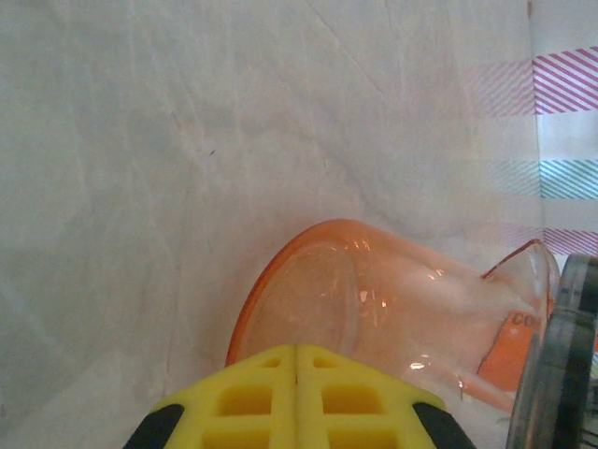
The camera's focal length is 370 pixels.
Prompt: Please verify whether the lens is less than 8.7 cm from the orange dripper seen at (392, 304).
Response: No.

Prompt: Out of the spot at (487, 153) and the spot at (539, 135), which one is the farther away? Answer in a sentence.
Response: The spot at (539, 135) is farther.

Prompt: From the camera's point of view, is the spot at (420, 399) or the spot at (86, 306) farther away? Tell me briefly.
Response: Looks like the spot at (86, 306).

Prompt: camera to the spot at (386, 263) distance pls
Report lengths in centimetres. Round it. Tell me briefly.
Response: Around 19 cm.

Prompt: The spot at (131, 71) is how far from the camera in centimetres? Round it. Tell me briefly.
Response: Depth: 9 cm.

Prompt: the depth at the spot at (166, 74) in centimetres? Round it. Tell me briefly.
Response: 10 cm or so.

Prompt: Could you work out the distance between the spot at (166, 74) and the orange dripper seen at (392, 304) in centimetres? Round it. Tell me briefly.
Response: About 15 cm, straight-line.

